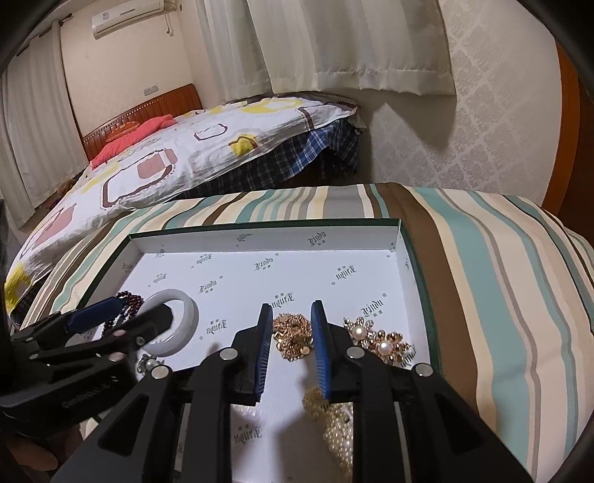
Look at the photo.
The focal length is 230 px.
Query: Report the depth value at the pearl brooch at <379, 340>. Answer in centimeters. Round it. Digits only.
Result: 13
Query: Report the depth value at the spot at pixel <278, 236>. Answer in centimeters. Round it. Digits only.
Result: 22
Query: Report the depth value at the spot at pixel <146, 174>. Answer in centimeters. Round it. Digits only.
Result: 53
